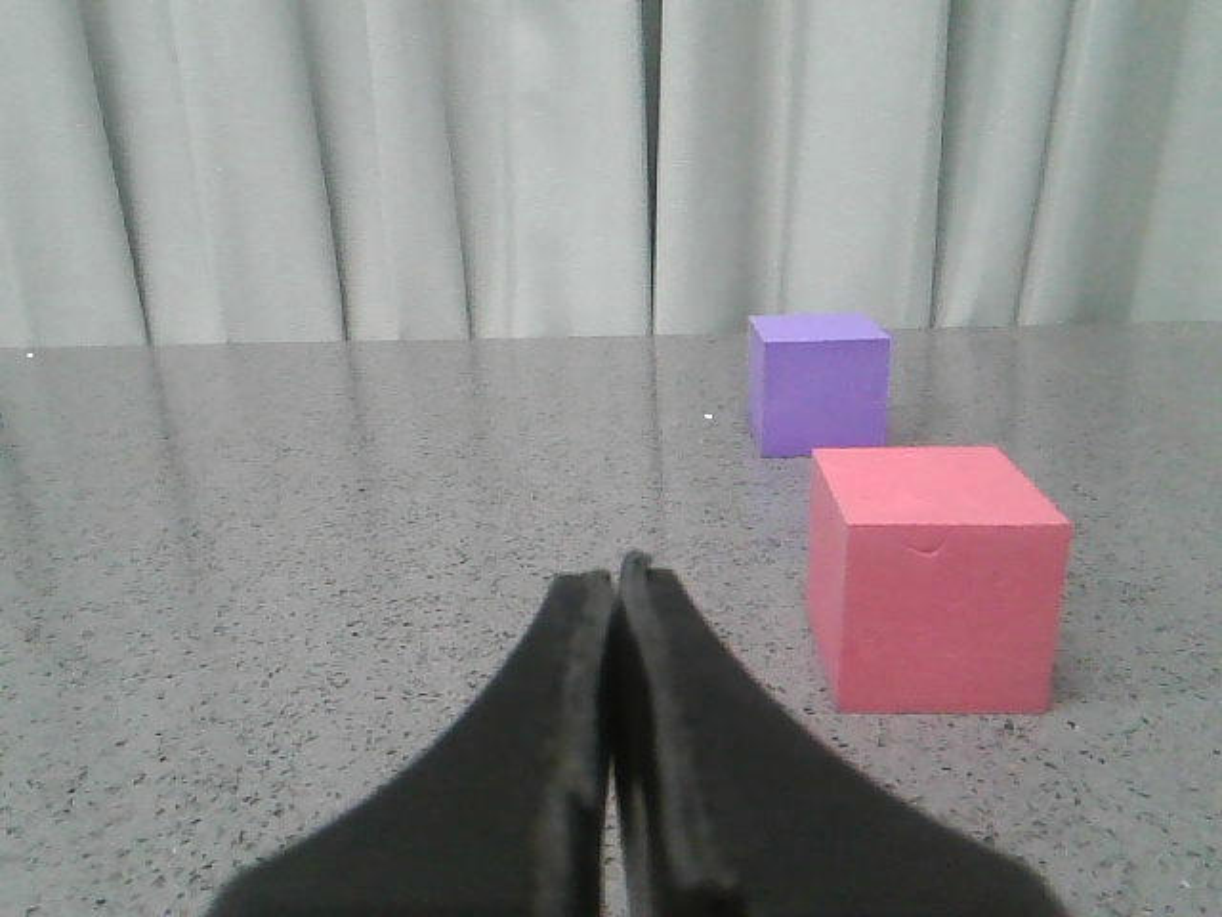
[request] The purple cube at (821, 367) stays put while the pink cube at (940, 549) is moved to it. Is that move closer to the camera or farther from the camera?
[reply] farther
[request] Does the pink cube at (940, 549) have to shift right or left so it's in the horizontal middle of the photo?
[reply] left
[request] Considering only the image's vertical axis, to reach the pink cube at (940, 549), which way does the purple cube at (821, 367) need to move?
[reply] down
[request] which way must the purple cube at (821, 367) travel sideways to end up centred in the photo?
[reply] left
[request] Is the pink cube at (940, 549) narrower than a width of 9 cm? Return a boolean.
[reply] true
